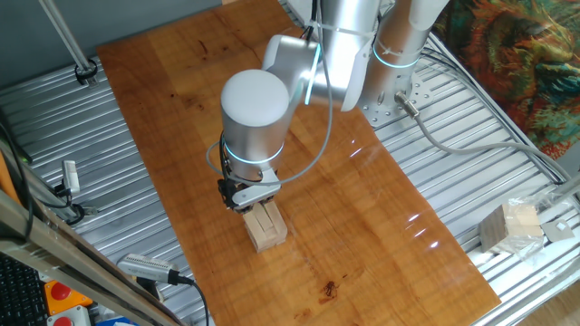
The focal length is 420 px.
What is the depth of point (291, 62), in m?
0.620
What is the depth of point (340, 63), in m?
0.635
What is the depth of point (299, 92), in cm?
62.2
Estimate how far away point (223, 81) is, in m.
0.547
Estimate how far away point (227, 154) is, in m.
0.690
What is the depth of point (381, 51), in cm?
106.8
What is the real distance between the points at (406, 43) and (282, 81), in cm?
56.7
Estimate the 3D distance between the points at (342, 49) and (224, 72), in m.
0.189
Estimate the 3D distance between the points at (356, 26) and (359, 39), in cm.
1.9
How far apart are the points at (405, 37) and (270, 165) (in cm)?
52.5
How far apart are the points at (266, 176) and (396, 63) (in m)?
0.545
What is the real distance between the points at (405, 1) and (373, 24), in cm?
33.9
